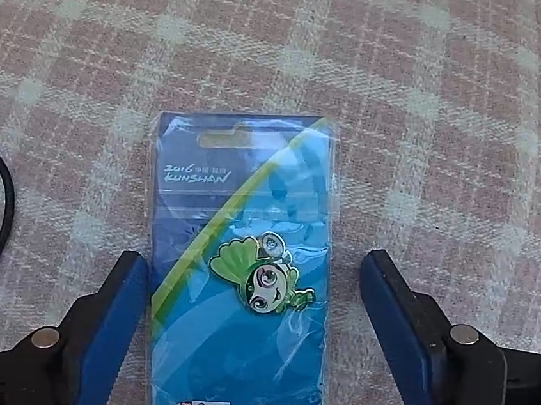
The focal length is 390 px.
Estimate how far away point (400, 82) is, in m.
0.132
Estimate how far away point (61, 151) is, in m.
0.128
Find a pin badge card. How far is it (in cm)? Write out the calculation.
Location: (241, 277)
Edge pixels: (152, 273), (327, 279)
Size in the image = sqrt((327 - 152)^2 + (279 - 273)^2) = 175 px
Actual size: about 5.2 cm
Depth = focal length * actual size / size in the image = 390 * 5.2 / 175 = 11.6 cm
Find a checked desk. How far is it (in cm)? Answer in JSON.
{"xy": [454, 117], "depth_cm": 12.9}
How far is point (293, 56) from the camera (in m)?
0.134
